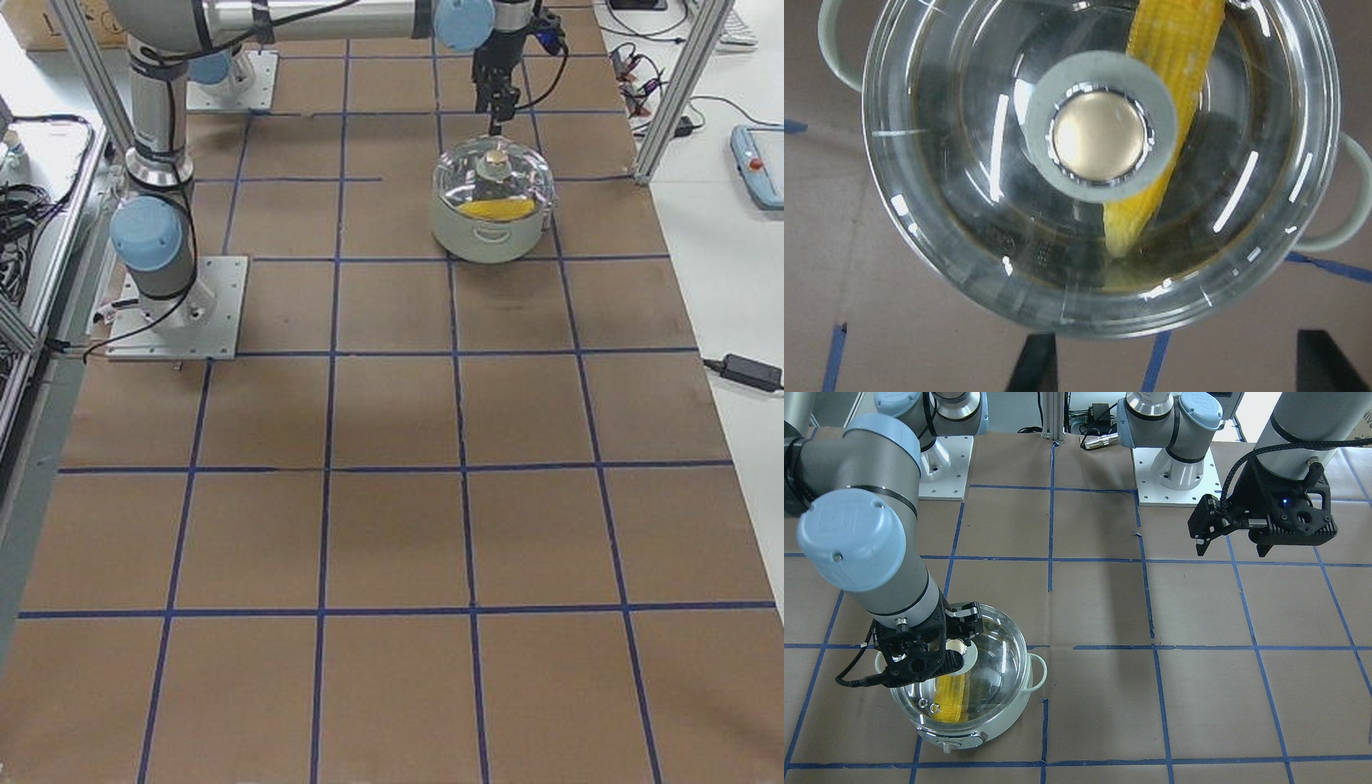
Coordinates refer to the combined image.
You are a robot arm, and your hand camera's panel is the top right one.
On which side, left or right, of the fingers is the lid seen at (953, 85)?
Left

the depth at the lid seen at (953, 85)?
Roughly 13.3 inches

Teleop check: in the wrist view, should I jog up or down to line up with the lid seen at (953, 85), and how far?
Up: 2.9 inches

